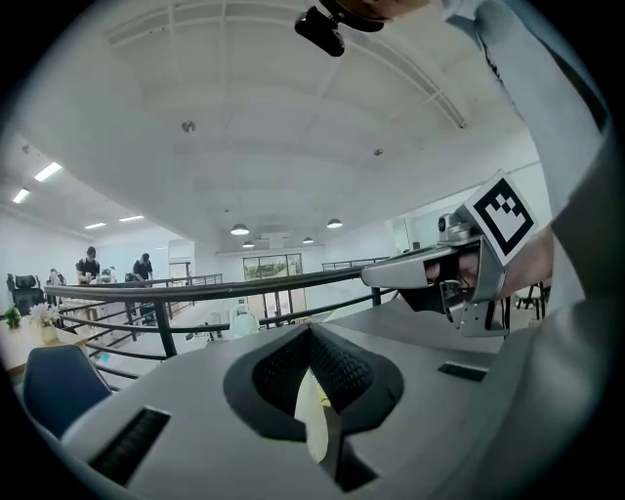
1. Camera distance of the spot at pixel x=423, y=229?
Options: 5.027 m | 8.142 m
5.027 m
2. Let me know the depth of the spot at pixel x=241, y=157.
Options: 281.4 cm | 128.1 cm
281.4 cm
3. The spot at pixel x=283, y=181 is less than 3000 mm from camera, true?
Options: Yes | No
No
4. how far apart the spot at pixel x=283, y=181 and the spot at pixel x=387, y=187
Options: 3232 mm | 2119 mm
3232 mm
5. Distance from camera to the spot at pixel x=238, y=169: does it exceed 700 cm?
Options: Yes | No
No
